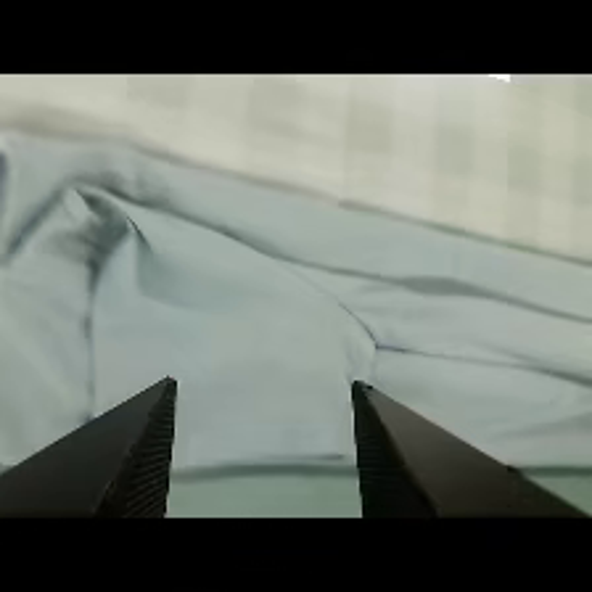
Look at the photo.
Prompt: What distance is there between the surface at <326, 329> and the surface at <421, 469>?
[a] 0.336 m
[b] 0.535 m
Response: [a]

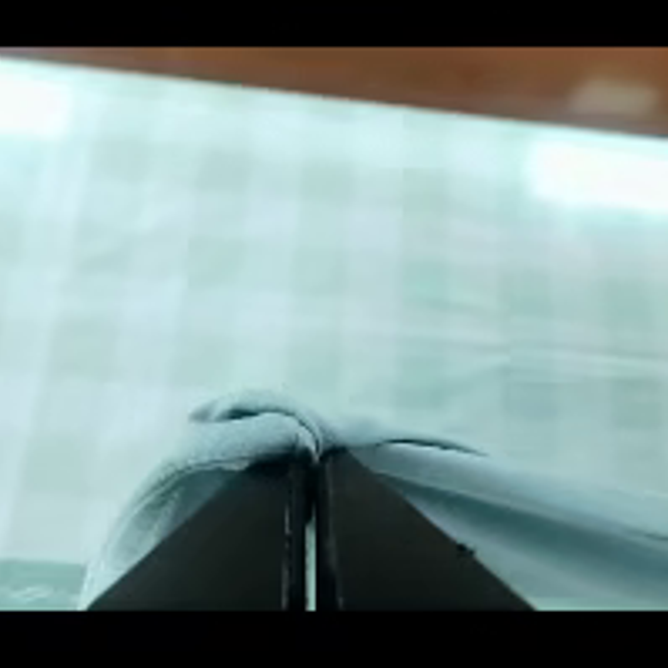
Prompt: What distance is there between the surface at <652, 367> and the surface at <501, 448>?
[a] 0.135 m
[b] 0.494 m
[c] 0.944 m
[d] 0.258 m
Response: [a]

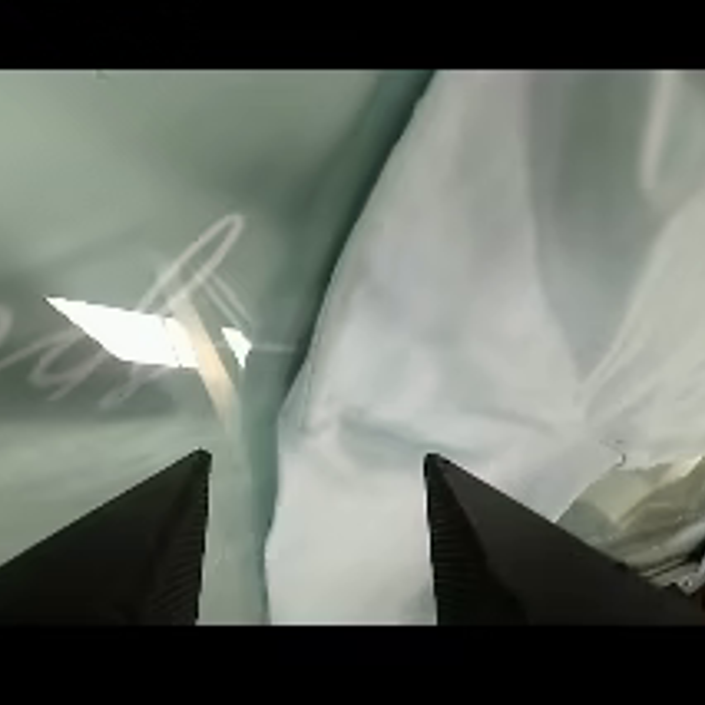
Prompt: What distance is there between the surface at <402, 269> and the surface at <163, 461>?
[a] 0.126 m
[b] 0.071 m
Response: [b]

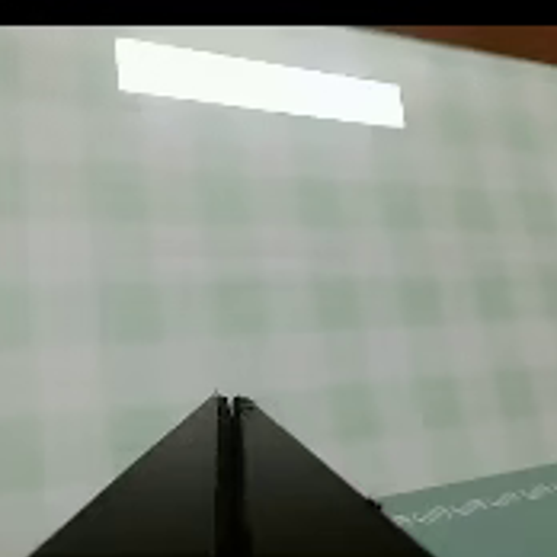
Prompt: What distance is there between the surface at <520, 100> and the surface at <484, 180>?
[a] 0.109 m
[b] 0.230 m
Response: [a]

